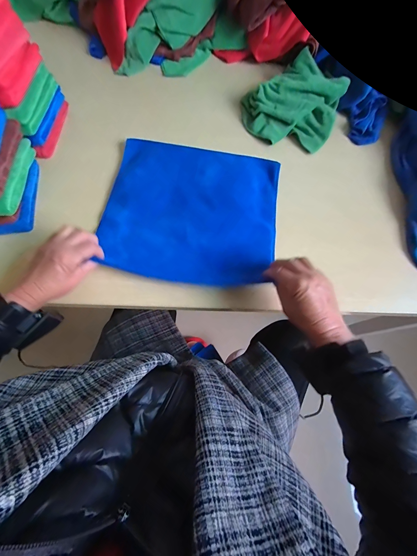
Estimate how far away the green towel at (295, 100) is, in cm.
56.0
